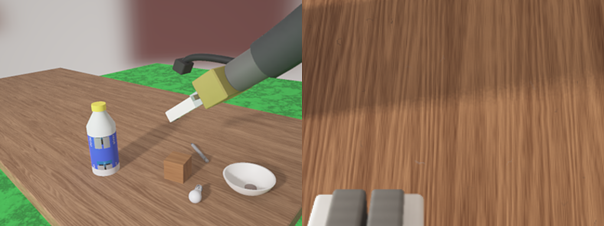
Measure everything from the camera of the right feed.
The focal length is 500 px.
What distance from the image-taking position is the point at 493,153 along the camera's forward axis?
0.749 ft

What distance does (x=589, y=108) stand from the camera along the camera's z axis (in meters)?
0.24

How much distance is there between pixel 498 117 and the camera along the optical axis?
0.773 feet

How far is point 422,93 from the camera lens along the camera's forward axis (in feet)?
0.79

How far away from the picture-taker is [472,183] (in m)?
0.22

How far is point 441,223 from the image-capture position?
8.44 inches

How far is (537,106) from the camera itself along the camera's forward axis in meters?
0.24
